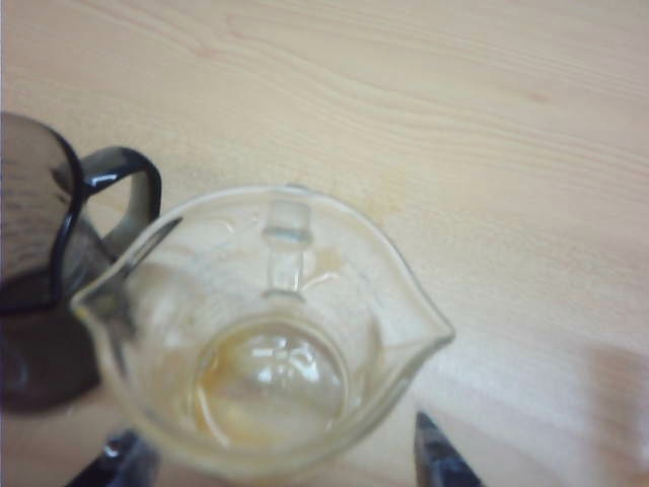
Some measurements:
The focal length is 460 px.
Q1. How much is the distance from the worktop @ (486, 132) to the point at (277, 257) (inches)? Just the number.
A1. 4.7

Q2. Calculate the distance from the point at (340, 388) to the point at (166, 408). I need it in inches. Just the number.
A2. 2.0

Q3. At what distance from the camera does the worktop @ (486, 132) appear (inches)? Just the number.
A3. 8.5

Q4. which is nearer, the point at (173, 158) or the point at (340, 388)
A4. point at (340, 388)

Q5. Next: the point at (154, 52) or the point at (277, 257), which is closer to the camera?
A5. point at (277, 257)

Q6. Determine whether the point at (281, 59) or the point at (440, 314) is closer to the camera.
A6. point at (440, 314)

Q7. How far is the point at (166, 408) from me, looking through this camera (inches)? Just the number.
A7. 5.2

